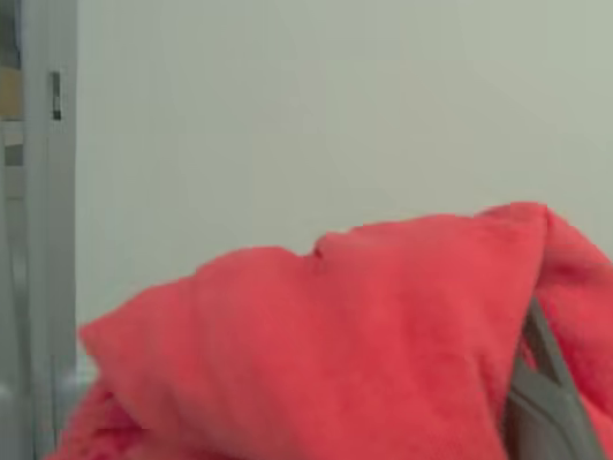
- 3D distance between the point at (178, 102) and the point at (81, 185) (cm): 10.2
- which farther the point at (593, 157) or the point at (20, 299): point at (593, 157)
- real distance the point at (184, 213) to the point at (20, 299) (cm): 14.6
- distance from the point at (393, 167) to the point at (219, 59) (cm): 19.4
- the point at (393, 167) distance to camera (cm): 59.4
